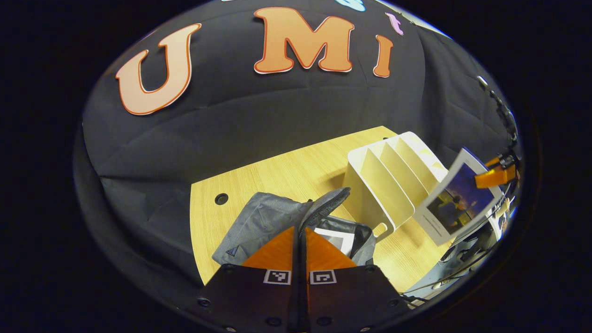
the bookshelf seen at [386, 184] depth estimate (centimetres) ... 35.5
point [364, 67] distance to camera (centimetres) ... 46.0
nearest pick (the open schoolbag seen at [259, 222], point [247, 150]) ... open schoolbag seen at [259, 222]
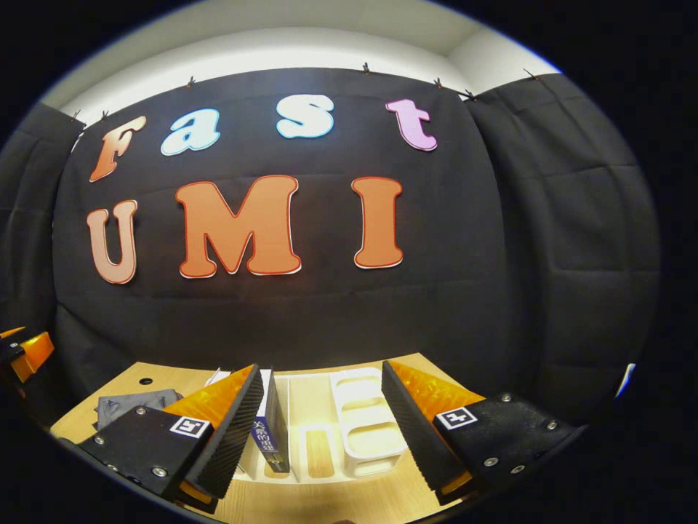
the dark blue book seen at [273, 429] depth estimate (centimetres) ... 24.5
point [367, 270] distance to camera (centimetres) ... 69.4
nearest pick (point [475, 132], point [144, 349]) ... point [144, 349]
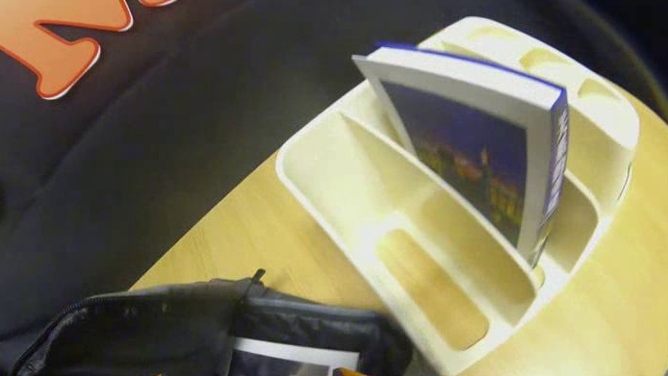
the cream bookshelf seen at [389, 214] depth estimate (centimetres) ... 38.8
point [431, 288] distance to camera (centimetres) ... 31.6
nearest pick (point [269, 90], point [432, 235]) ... point [432, 235]
